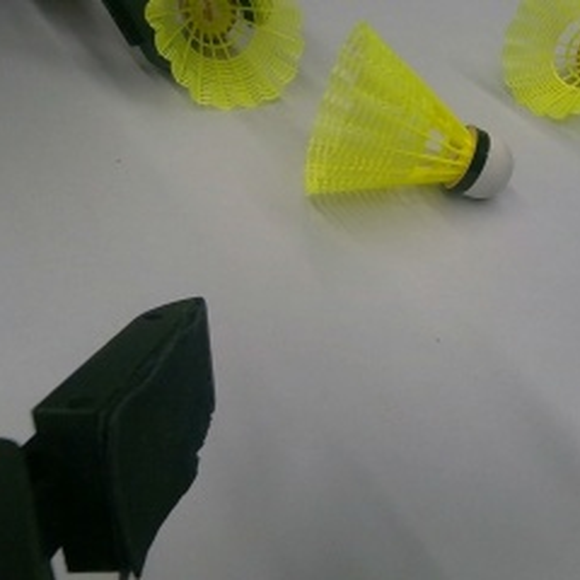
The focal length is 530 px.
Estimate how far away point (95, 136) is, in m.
0.21
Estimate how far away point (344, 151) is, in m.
0.18
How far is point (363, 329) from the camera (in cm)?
17.5
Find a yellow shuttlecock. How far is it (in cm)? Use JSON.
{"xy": [228, 42], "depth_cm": 23.9}
